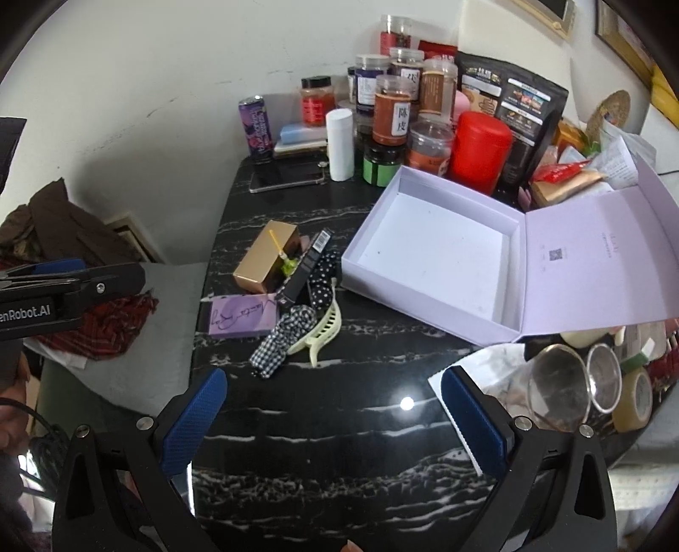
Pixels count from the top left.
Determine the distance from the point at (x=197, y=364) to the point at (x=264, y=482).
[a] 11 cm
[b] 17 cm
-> b
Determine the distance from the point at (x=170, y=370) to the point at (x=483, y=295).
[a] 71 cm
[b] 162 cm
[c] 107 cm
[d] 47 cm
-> a
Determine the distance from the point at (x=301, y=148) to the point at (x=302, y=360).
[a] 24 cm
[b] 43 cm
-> b
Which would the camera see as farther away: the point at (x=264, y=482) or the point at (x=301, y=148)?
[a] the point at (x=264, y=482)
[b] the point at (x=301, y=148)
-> b
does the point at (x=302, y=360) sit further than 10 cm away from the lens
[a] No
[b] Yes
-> b
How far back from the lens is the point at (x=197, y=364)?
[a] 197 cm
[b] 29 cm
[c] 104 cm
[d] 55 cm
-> b
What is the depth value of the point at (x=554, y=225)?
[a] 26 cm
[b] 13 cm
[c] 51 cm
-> a
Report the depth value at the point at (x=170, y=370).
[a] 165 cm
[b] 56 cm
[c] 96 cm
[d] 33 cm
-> b
